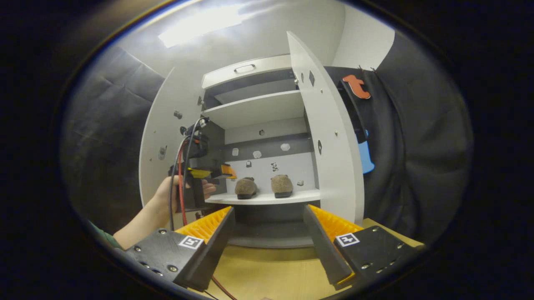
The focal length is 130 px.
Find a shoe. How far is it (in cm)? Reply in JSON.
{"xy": [280, 181], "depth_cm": 44.0}
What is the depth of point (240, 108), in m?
0.606
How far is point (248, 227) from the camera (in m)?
0.537
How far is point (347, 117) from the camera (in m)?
0.165
